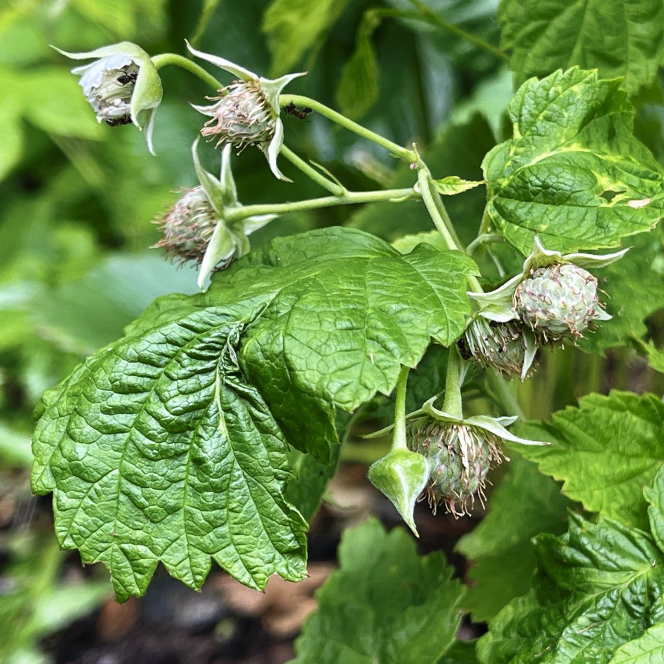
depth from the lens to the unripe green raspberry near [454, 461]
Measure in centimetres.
It's 14.1 cm away.
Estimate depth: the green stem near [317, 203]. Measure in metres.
Roughly 0.155 m.
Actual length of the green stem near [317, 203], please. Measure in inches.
About 1.1 in, I think.
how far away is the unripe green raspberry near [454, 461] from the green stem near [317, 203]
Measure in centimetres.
About 4.2 cm.
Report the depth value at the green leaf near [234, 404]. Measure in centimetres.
The green leaf near [234, 404] sits about 14.5 cm away.
